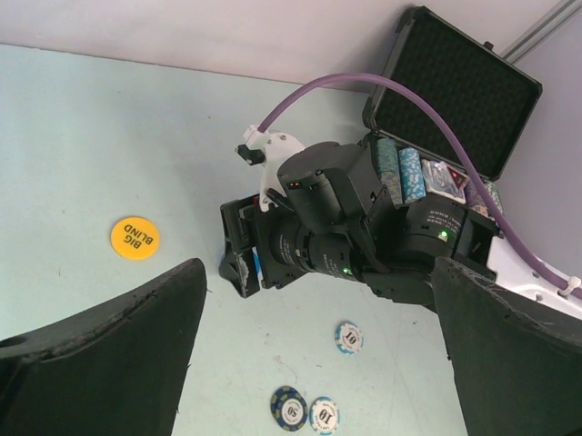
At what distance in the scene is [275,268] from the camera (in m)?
0.395

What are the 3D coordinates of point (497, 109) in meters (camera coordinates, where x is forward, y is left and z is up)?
(0.715, -0.396, 0.208)

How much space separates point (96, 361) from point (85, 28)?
1.776ft

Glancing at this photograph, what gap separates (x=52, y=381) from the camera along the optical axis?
6.8 cm

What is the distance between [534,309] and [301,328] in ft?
1.398

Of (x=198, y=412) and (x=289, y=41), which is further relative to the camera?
(x=289, y=41)

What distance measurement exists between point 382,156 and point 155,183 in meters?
0.349

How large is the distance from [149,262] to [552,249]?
0.776 m

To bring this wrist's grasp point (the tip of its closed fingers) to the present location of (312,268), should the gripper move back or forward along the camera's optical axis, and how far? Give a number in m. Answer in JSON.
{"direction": "forward", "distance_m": 0.201}

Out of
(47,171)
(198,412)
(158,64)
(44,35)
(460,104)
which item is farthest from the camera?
(460,104)

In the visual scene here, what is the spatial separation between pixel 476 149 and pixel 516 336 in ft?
2.445

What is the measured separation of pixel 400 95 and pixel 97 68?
455 millimetres

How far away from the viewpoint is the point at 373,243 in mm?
290

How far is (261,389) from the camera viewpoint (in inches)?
17.32

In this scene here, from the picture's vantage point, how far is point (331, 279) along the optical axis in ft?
1.798

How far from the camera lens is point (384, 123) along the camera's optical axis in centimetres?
65.8

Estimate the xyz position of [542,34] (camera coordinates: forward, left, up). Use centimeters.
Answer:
(74.4, -50.7, 37.0)

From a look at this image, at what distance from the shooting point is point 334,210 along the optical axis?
29.2 cm

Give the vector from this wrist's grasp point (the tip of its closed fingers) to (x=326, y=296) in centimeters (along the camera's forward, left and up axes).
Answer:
(38.2, -3.8, -8.9)

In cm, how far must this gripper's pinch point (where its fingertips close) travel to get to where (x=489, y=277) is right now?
17.1

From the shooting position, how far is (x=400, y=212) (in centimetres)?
32.5

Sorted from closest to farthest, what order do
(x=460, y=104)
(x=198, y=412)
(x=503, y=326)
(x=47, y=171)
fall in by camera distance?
(x=503, y=326) < (x=198, y=412) < (x=47, y=171) < (x=460, y=104)

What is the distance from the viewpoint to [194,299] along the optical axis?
13.8 centimetres

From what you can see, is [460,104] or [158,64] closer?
[158,64]

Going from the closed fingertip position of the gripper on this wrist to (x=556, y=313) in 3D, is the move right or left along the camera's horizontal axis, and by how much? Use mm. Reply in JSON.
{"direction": "right", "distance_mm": 51}

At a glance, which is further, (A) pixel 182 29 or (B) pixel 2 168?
(A) pixel 182 29

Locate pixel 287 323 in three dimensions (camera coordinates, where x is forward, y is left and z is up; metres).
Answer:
(0.489, 0.003, -0.132)
